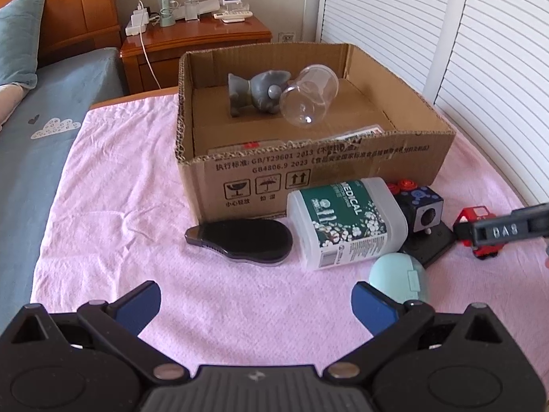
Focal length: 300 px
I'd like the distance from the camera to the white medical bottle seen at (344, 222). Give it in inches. 8.3in, roughly.
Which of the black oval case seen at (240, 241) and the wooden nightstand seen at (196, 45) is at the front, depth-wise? That would be the black oval case.
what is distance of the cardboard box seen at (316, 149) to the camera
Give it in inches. About 8.4in from the camera.
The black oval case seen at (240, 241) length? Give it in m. Roughly 0.087m.
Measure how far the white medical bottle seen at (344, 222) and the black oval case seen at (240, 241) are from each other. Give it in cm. Straight line: 8.3cm.
